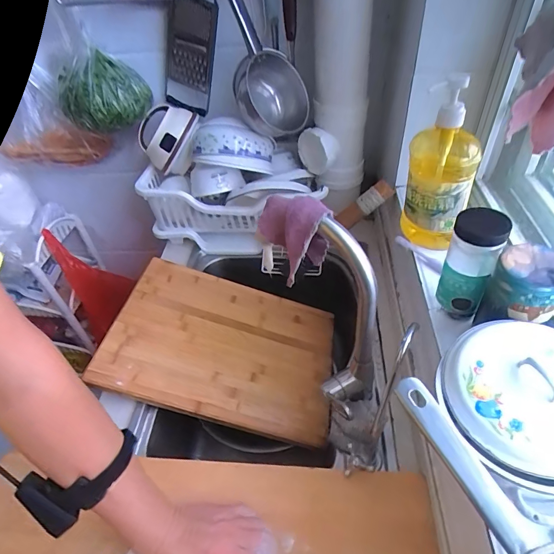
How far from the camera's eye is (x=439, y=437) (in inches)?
13.12

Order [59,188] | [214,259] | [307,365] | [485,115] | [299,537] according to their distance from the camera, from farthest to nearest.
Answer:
[59,188], [214,259], [307,365], [485,115], [299,537]

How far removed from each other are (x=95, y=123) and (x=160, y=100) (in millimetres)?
179

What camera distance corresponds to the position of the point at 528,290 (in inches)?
15.60

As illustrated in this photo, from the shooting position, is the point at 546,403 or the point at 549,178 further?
the point at 549,178

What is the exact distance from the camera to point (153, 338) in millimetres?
728

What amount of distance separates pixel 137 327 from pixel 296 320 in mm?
348

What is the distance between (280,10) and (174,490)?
912 millimetres

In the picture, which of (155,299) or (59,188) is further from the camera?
(59,188)

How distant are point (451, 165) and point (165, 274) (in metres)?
0.60

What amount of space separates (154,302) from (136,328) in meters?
0.08

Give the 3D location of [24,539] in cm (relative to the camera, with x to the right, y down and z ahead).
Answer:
(-35.0, 36.3, 51.7)

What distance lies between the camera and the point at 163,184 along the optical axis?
2.979ft

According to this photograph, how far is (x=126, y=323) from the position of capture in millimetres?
727

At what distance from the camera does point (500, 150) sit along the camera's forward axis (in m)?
0.61

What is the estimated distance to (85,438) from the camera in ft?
1.20

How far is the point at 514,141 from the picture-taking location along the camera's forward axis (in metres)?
0.57

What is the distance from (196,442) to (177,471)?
22.8 cm

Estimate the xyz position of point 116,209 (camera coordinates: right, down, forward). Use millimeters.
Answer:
(-522, -220, 1217)

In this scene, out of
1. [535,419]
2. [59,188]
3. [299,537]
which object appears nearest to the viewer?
[535,419]

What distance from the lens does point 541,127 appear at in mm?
428

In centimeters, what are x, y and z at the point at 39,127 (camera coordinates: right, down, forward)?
(-60.4, -38.2, 95.3)

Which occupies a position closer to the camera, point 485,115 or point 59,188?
point 485,115
